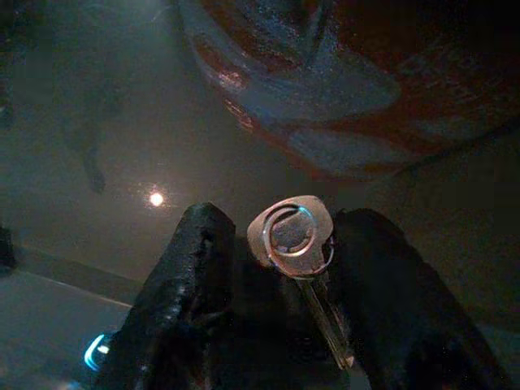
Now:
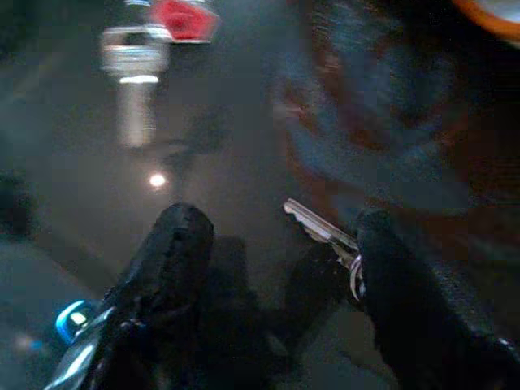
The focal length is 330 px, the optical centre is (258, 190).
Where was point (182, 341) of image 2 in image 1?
on the gripper
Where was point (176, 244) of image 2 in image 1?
on the gripper
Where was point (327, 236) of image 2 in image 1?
moved
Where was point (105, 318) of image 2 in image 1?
on the gripper
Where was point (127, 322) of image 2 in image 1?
on the gripper
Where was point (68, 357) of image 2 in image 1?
on the gripper
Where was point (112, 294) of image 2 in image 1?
on the gripper
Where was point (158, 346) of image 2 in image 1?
on the gripper
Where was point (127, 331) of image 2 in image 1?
on the gripper
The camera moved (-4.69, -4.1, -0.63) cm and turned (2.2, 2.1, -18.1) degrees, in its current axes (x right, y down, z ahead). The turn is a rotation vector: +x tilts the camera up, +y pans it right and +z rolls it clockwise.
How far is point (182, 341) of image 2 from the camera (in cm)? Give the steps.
In image 1: it moves with the camera, so can't triangulate
Depth ≈ 6.5 cm
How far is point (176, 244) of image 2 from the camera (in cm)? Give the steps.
In image 1: it moves with the camera, so can't triangulate
Depth ≈ 7.5 cm
